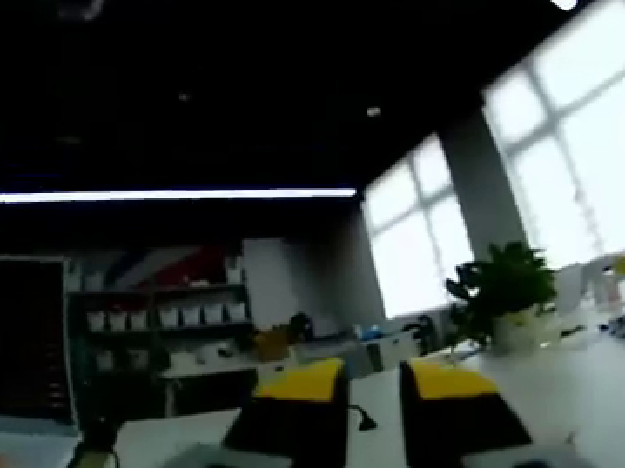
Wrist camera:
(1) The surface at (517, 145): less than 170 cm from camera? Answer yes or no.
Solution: no
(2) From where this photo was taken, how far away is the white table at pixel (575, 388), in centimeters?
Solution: Depth: 47 cm.
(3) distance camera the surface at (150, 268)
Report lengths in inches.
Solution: 194 in, roughly.
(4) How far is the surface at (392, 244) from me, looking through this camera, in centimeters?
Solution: Roughly 444 cm.
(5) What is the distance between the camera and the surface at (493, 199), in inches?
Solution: 118 in or so.
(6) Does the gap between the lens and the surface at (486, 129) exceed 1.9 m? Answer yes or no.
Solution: yes
